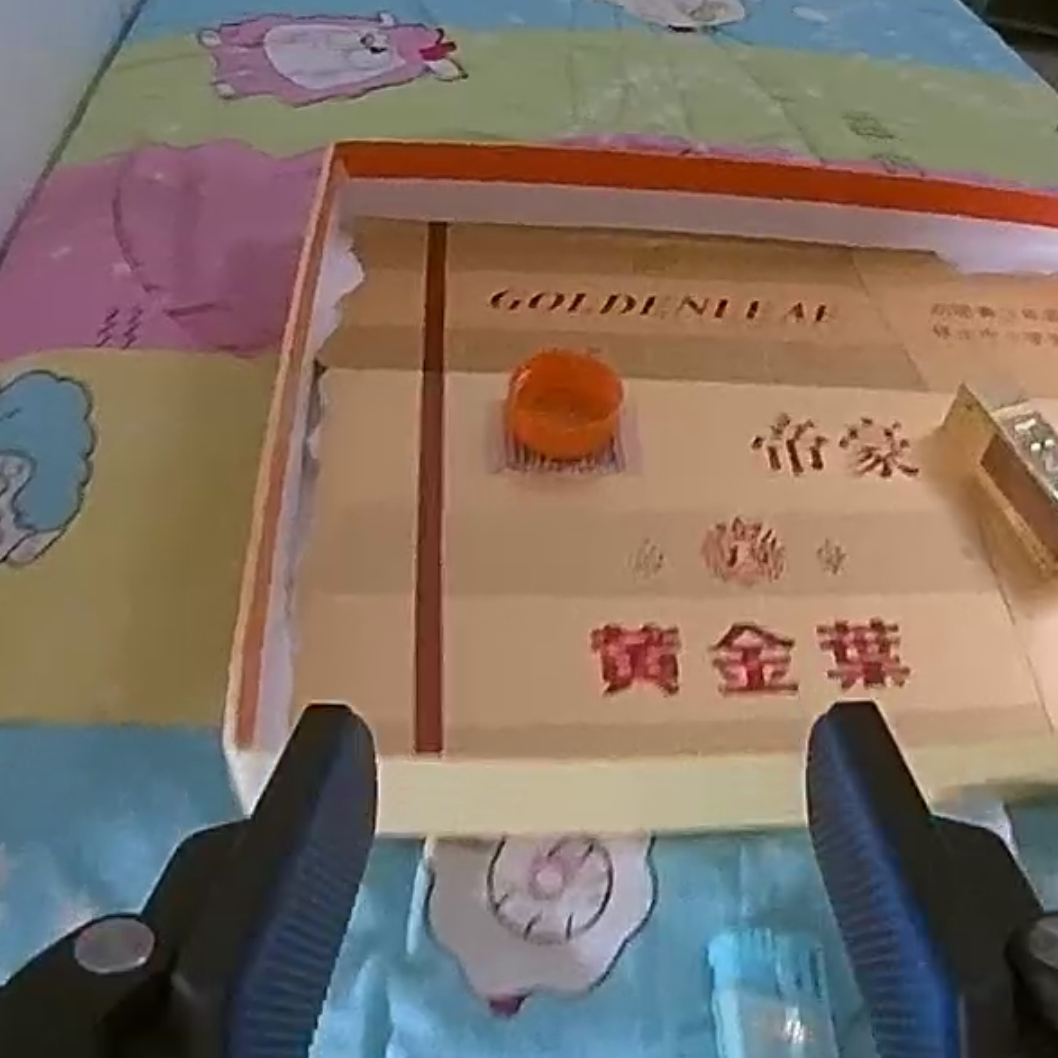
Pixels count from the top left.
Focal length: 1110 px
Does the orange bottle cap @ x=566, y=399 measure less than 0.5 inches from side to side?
no
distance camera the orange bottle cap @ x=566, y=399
29.7 centimeters
